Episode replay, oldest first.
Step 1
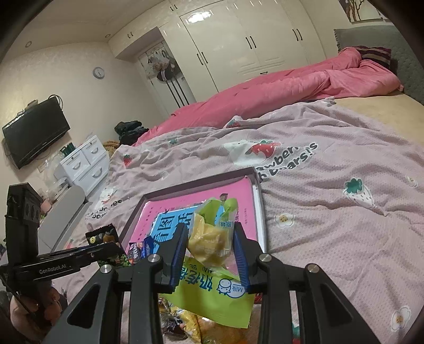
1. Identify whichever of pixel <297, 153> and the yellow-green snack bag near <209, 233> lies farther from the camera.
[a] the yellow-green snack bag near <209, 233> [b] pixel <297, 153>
[b]
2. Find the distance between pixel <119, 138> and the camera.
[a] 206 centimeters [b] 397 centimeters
[a]
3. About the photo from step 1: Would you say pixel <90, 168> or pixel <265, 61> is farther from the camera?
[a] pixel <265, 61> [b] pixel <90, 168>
[a]
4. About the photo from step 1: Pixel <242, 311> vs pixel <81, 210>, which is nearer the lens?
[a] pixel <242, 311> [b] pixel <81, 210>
[a]
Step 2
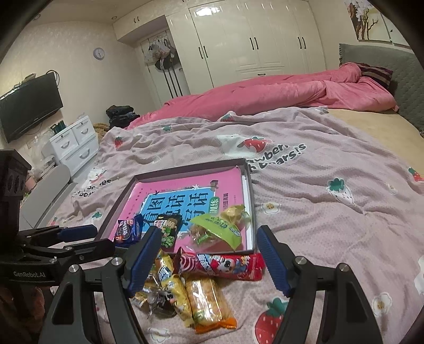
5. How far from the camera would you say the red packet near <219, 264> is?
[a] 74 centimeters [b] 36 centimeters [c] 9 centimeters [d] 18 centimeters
[d]
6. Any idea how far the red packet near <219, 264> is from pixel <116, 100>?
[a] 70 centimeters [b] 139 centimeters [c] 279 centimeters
[c]
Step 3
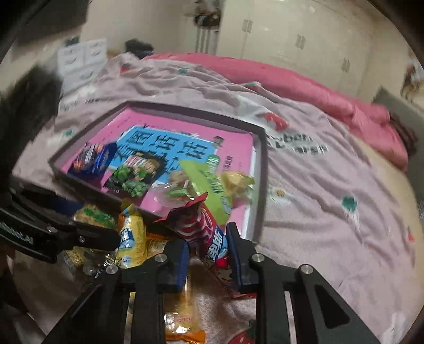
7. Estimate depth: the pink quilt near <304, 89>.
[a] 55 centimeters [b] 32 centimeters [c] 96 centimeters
[a]
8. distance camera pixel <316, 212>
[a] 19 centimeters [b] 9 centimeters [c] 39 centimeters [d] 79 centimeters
[a]
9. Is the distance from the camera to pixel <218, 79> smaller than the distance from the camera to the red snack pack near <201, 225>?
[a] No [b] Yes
[a]
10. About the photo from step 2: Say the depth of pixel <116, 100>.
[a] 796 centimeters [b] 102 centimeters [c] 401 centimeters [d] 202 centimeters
[d]
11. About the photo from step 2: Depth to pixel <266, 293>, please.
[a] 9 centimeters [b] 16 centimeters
[b]
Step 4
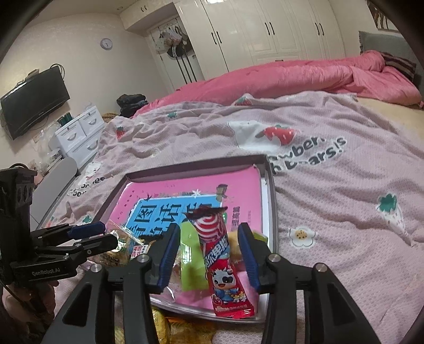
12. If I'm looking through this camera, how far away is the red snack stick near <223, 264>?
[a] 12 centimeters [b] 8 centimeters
[a]
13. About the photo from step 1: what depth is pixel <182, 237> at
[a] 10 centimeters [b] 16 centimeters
[a]
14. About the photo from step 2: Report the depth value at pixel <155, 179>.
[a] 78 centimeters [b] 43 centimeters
[b]
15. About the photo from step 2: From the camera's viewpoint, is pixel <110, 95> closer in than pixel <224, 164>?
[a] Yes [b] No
[b]
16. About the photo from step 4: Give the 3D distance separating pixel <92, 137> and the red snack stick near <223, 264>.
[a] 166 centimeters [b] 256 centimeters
[a]
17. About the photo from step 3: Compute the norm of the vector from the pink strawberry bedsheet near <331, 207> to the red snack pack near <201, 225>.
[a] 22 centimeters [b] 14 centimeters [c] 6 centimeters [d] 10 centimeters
[a]
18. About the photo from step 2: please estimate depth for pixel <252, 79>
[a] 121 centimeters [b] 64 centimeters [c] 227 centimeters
[a]
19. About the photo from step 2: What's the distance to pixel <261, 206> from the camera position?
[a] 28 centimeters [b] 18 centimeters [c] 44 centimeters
[a]
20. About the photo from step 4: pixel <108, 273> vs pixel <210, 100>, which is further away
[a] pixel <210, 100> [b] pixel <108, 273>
[a]
